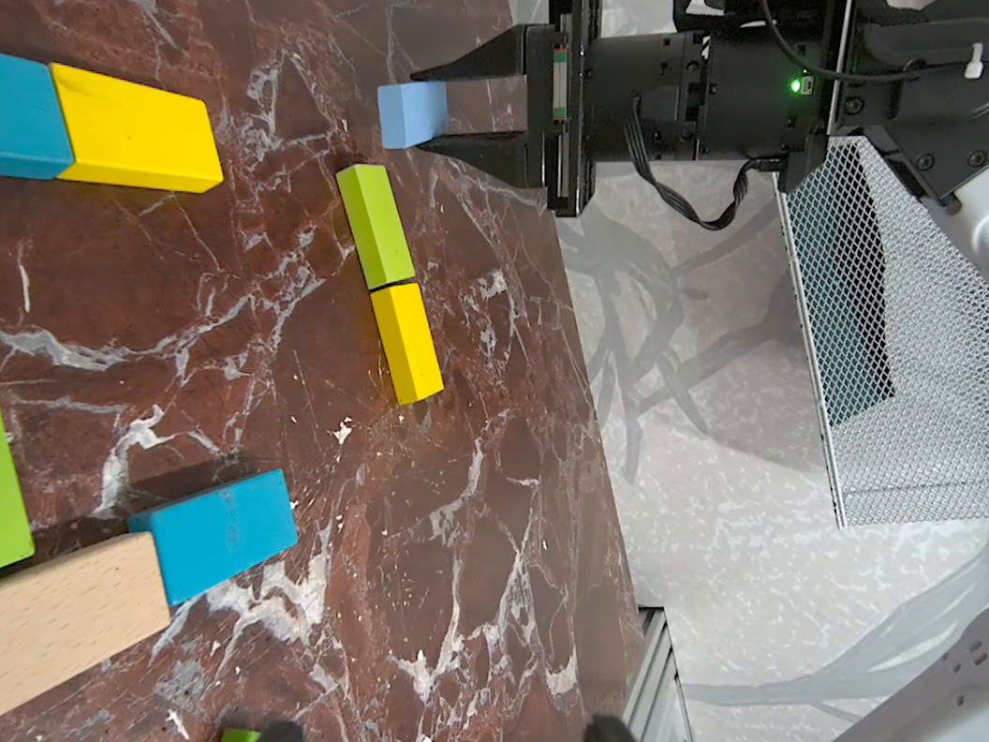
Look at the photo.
[INFO] the yellow block at pixel (140,132) aperture needed: 1.4 inches.
[INFO] the yellow block at pixel (140,132) longest dimension: 2.2 inches.
[INFO] the yellow block at pixel (140,132) to the plain wooden block at pixel (3,640) dist: 6.2 inches.
